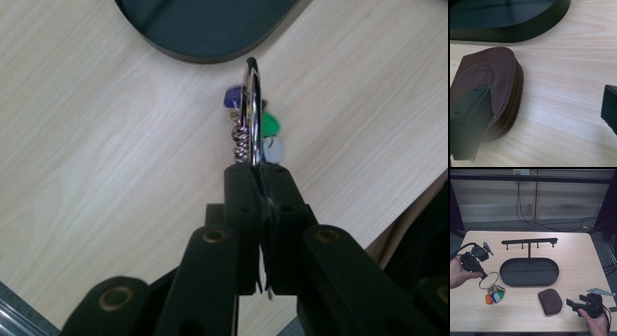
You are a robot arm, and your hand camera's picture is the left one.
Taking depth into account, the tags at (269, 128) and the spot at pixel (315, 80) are 0.061 m apart.
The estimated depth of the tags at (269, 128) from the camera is 0.260 m.
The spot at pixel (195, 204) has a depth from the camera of 0.280 m.
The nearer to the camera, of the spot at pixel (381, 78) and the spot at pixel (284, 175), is the spot at pixel (284, 175).
